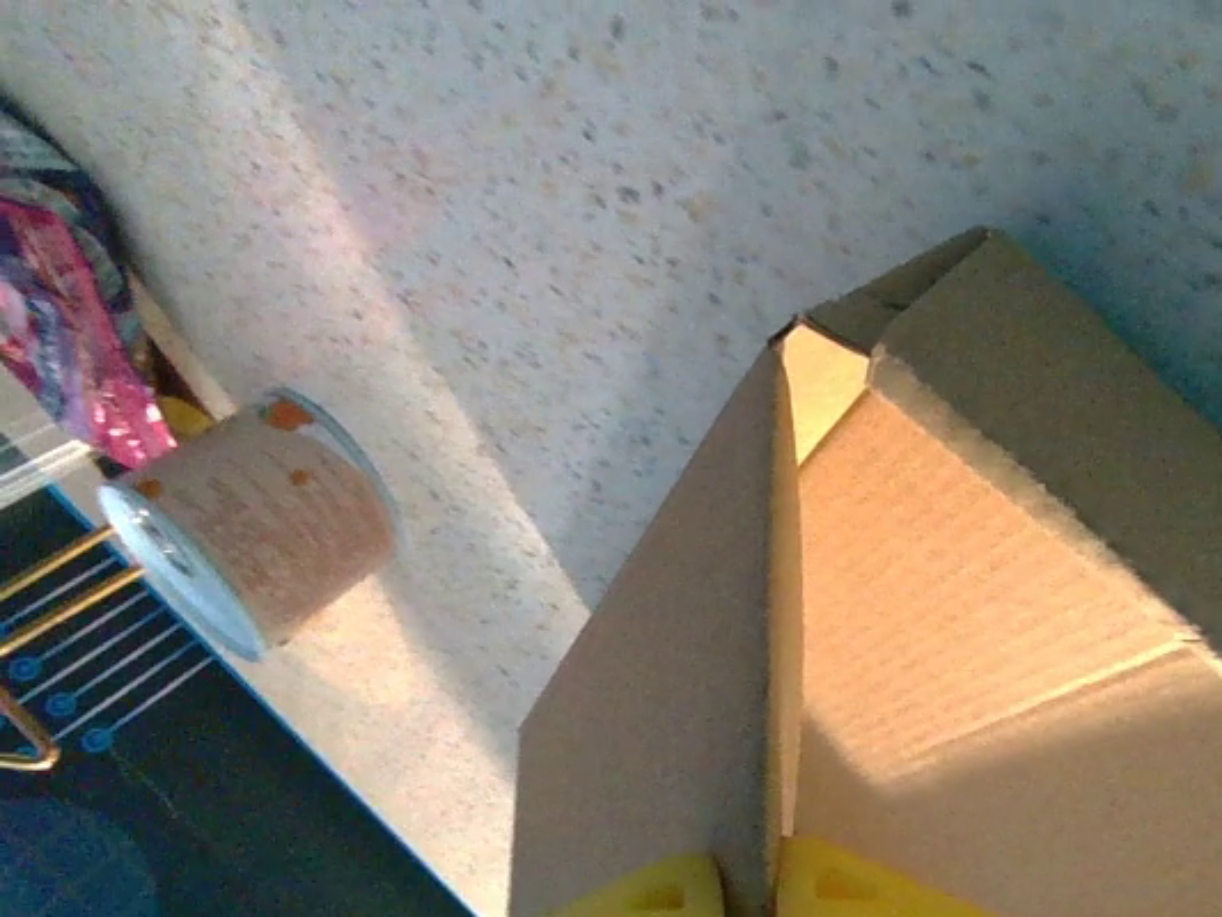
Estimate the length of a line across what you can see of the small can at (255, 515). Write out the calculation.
Real size ≈ 6.8 cm
Edge pixels: (197, 438), (323, 607)
Size in the image = √((323 − 197)² + (607 − 438)²) = 211 px
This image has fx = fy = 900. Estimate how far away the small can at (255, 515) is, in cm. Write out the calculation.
Distance from the camera = focal length × real size / size in the image = 900 × 6.8 / 211 = 29.0 cm
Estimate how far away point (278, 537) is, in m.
0.29
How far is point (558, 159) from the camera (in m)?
0.17
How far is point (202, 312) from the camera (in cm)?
31.5
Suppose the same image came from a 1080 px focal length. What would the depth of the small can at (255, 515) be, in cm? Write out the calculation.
Distance from the camera = focal length × real size / size in the image = 1080 × 6.8 / 211 = 34.8 cm
